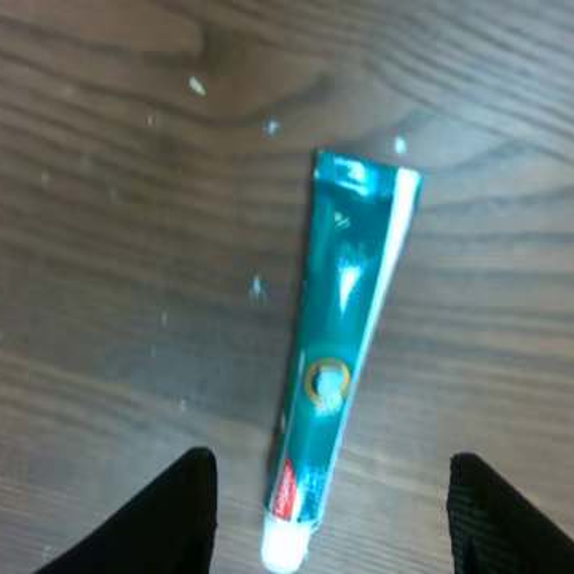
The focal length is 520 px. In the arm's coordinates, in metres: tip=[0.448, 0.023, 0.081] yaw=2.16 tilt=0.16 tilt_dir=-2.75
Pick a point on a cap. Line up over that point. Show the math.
Cap: at (287, 534)
Where the gripper would land: (327, 318)
Offset right in the image: about -0.015 m
Offset up in the image: about -0.095 m
Image right, in the arm's axes = (cos(yaw), sin(yaw)) = (cos(2.16), sin(2.16)) = (-0.556, 0.831)
Image up, in the arm's axes = (-sin(yaw), cos(yaw)) = (-0.831, -0.556)
Move = offset right * image right + offset up * image up = -0.015 * (-0.556, 0.831) + (-0.095) * (-0.831, -0.556) = (0.087, 0.040) m
Target = tip + move = (0.448, 0.023) + (0.087, 0.040) = (0.535, 0.063) m
Length of the move = sqrt(0.087^2 + 0.040^2) = 0.096 m
Lined up before the move (within 0.02 m)? 0.096 >= 0.02, so no
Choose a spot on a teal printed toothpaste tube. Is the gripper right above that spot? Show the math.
Teal printed toothpaste tube: at (364, 190)
Where the gripper would land: (327, 318)
Offset right in the image: about 0.012 m
Offset up in the image: about 0.043 m
Image right, in the arm's axes = (cos(yaw), sin(yaw)) = (cos(2.16), sin(2.16)) = (-0.556, 0.831)
Image up, in the arm's axes = (-sin(yaw), cos(yaw)) = (-0.831, -0.556)
Move = offset right * image right + offset up * image up = 0.012 * (-0.556, 0.831) + 0.043 * (-0.831, -0.556) = (-0.042, -0.014) m
Target = tip + move = (0.448, 0.023) + (-0.042, -0.014) = (0.406, 0.009) m
Length of the move = sqrt((-0.042)^2 + (-0.014)^2) = 0.044 m
Lined up (within 0.02 m)? 0.044 >= 0.02, so no
